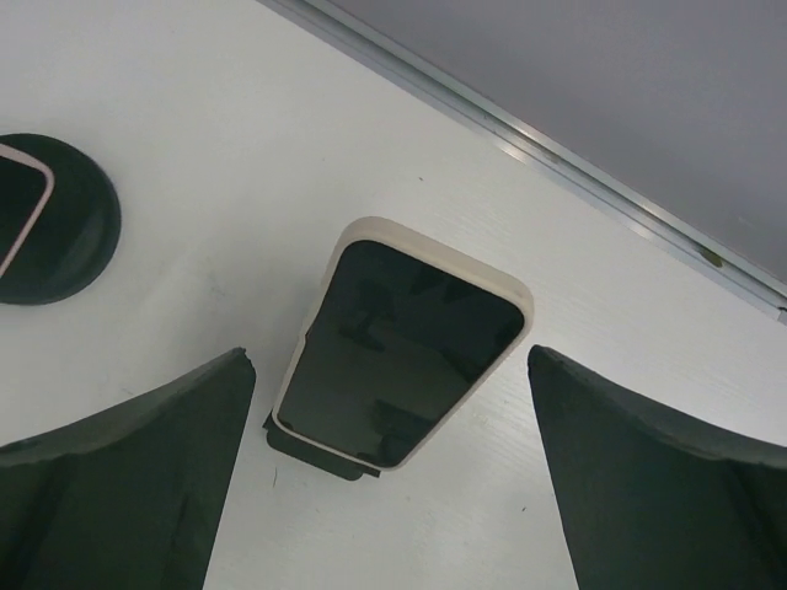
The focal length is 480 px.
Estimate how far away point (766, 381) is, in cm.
36.6
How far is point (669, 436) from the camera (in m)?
0.079
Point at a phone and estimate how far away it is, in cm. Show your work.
Position in the image: (411, 322)
Opposite edges: (309, 313), (475, 389)
Span in the image = sqrt((475 - 309)^2 + (389 - 313)^2) = 183 px
Actual span ≈ 7.5 cm
Distance from the camera = focal length * actual span / span in the image = 480 * 7.5 / 183 = 19.7 cm
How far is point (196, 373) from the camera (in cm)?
12.1
